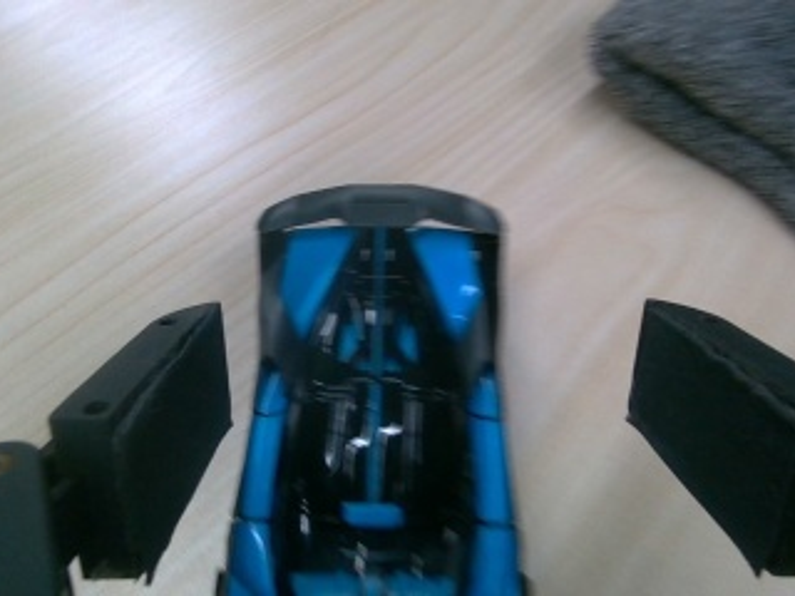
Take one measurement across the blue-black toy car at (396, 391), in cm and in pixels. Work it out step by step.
Actual size: about 5.9 cm
Edge pixels: (257, 391), (498, 391)
Size in the image = 498 - 257 = 241 px
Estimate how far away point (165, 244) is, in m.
0.185
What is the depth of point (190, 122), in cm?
21.5
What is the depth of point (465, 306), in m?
0.137
